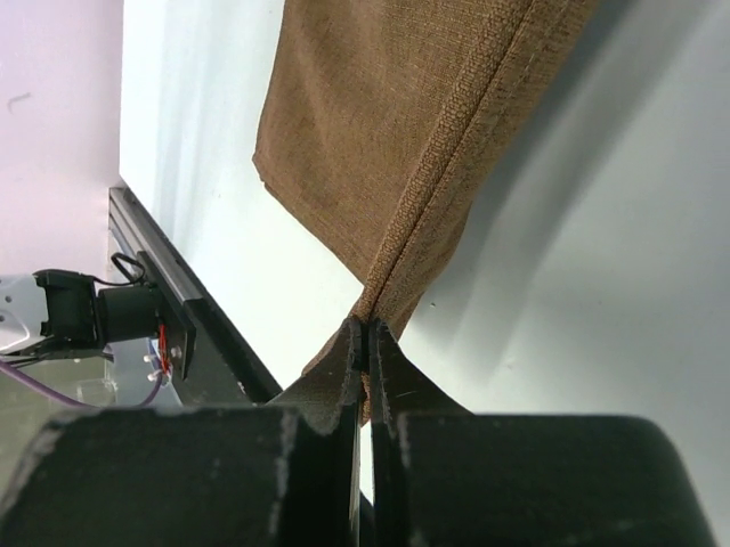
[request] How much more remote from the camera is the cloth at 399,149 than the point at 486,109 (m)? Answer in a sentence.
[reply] Taking the point at 486,109 as the reference, the cloth at 399,149 is farther away by 0.087 m.
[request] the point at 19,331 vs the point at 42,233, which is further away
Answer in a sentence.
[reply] Between the point at 19,331 and the point at 42,233, the greater distance from the camera belongs to the point at 42,233.
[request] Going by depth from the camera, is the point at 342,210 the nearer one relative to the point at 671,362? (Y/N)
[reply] N
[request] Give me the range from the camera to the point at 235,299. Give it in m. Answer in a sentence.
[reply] Relative to the camera, the point at 235,299 sits at a depth of 0.382 m.
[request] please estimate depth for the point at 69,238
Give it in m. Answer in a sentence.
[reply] Relative to the camera, the point at 69,238 sits at a depth of 0.721 m.
